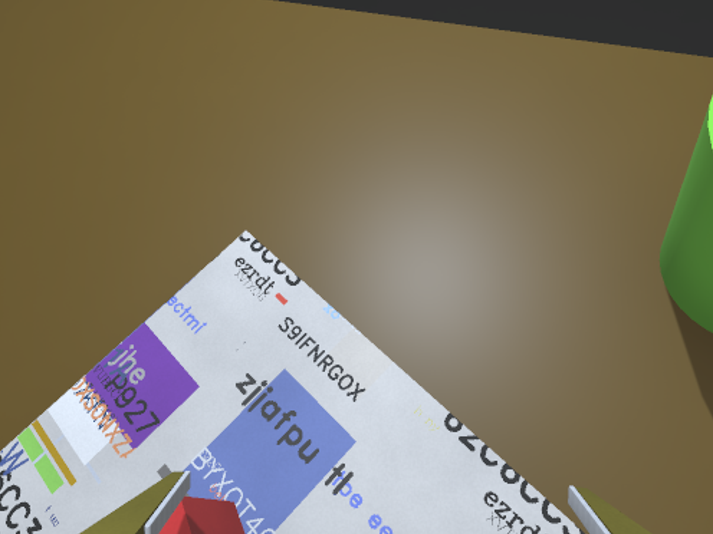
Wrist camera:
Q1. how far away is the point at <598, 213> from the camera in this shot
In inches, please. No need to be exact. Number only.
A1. 9

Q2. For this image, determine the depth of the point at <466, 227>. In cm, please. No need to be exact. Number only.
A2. 23

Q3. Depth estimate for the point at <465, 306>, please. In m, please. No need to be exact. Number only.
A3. 0.22

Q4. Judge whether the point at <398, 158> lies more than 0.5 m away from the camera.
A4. No.

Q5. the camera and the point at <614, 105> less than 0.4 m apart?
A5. Yes.

